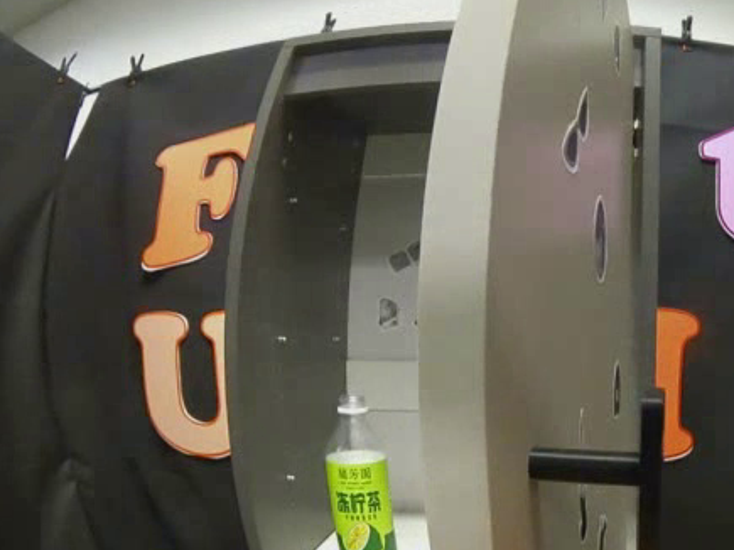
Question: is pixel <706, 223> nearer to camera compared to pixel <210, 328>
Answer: yep

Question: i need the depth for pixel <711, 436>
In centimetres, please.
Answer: 82.7 cm

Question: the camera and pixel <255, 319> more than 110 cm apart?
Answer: nope

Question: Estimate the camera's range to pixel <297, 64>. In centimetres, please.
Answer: 61.8 cm

